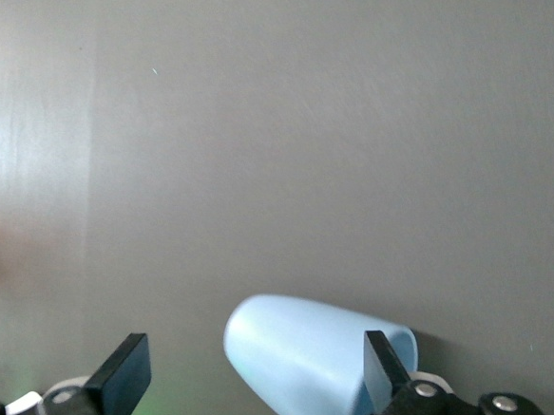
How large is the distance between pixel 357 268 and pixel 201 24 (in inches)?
10.60

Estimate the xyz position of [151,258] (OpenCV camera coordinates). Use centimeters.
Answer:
(-13.4, 5.5, 39.3)

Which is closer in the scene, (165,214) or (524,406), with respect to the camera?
(524,406)

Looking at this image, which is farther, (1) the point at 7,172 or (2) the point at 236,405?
(1) the point at 7,172

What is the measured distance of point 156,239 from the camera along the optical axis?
38.9 cm

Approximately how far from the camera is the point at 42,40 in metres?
0.586

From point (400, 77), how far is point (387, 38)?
2.9 cm

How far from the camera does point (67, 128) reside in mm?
523

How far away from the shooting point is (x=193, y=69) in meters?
0.358

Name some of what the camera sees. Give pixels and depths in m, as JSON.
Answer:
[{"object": "cup", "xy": [297, 365], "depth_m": 0.183}]

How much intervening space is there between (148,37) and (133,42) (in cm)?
2.9

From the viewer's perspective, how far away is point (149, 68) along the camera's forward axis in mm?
402

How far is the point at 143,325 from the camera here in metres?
0.400

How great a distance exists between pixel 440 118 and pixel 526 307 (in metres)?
0.114

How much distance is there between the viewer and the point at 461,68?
21.1cm

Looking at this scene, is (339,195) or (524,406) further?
(339,195)

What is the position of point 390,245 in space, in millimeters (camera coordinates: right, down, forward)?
(72, 24, 234)

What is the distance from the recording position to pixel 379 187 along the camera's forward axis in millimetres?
240
